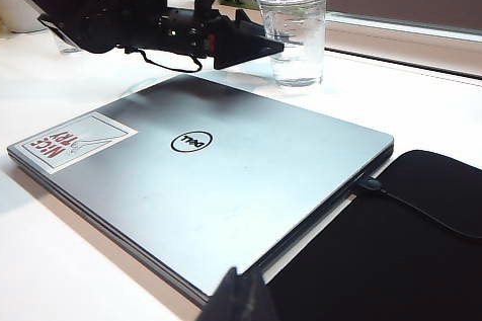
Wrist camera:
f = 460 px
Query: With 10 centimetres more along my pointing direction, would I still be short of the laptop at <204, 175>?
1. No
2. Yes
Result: 2
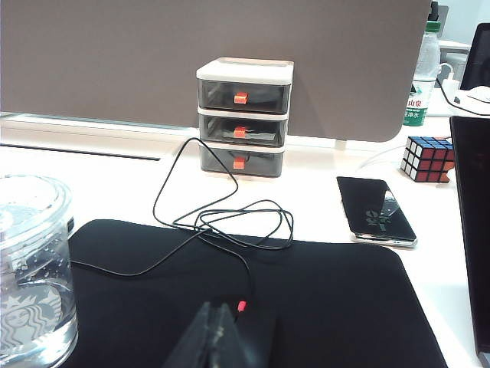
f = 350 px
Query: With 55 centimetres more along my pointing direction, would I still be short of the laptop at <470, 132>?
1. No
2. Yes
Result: 1
